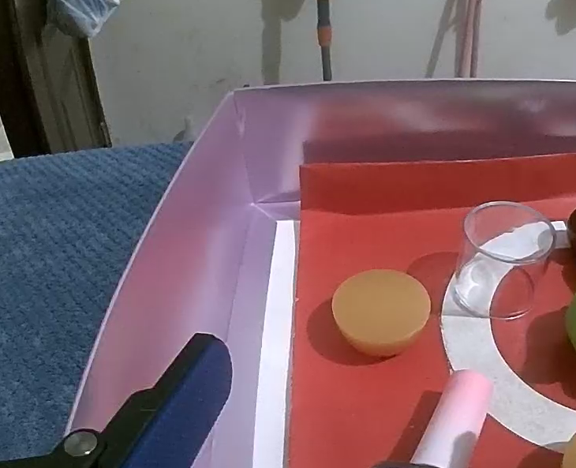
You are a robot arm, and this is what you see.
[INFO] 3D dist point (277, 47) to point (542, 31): 28.5 in
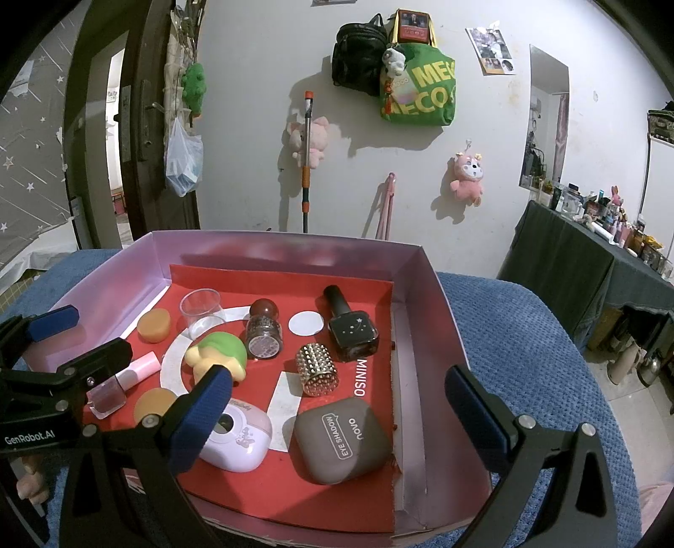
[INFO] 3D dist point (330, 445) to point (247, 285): 7.4 in
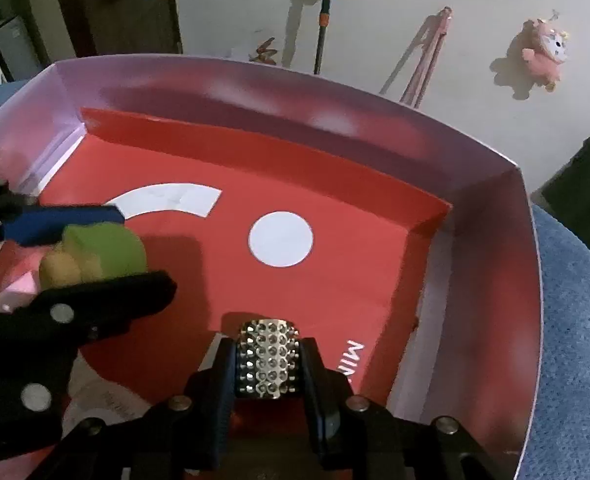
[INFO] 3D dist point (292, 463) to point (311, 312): 2.7 in
